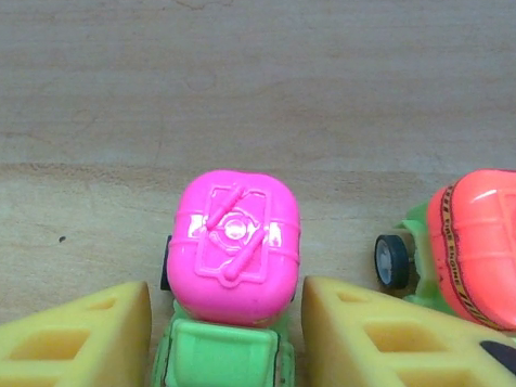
[request] Held up as a printed transparency and seen from its reverse side, which side of the red-topped car at <502, 246> would the magenta-topped car at <234, 246> be on, right or left?
(a) left (b) right
[reply] (b) right
[request] If the magenta-topped car at <234, 246> were pushed sideways until it fit snugly against the red-topped car at <502, 246>, which way would it travel in the photo, right or left?
(a) right (b) left
[reply] (a) right
